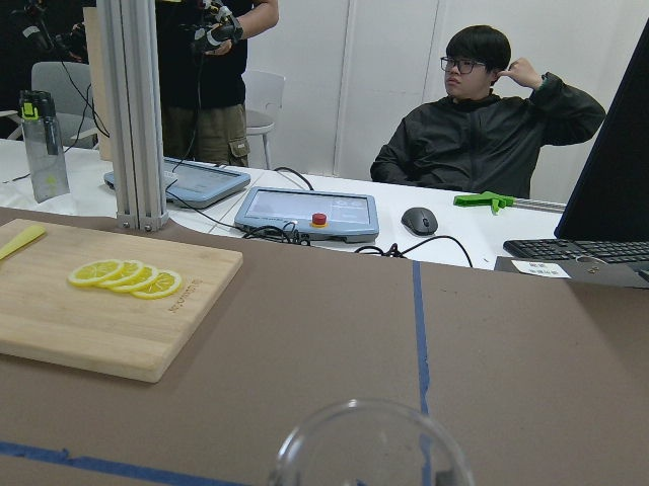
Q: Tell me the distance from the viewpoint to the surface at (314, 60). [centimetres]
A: 242.0 centimetres
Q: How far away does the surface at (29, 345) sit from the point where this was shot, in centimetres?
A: 42.0 centimetres
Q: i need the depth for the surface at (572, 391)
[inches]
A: 17.7 inches
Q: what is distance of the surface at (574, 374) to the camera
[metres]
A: 0.473 metres
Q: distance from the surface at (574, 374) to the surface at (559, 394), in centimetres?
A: 4.3 centimetres
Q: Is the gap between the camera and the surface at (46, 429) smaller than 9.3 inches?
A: nope
